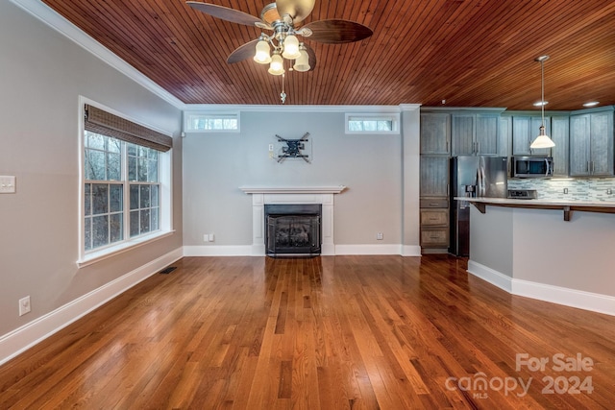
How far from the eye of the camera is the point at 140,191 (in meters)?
3.98

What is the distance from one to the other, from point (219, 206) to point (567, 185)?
21.8ft

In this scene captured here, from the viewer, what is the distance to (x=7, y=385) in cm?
170

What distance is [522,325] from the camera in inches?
96.1

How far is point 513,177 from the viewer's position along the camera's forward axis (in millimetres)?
5242

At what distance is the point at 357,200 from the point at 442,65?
2502 mm

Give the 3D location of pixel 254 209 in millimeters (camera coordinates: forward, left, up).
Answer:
(5027, 960, -86)

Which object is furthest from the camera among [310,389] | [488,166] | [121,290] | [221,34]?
[488,166]

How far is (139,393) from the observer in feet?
5.38

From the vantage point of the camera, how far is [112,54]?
3.01 meters

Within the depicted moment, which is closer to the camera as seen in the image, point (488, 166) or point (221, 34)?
point (221, 34)

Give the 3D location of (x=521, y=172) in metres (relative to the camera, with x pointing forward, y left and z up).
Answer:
(5.17, -3.96, 0.60)

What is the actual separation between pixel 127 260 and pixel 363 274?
3070mm

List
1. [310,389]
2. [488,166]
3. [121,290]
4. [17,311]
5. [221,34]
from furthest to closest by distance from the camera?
[488,166]
[121,290]
[221,34]
[17,311]
[310,389]

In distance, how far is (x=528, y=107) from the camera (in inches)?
200

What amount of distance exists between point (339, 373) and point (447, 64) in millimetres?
3486

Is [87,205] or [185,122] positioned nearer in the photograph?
[87,205]

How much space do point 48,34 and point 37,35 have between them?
4.3 inches

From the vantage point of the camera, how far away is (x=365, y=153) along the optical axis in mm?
5156

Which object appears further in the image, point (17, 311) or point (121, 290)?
point (121, 290)

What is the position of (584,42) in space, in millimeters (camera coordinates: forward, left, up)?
(2848, -2825, 1655)

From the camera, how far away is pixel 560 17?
2.43 m

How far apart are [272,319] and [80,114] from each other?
2639 mm
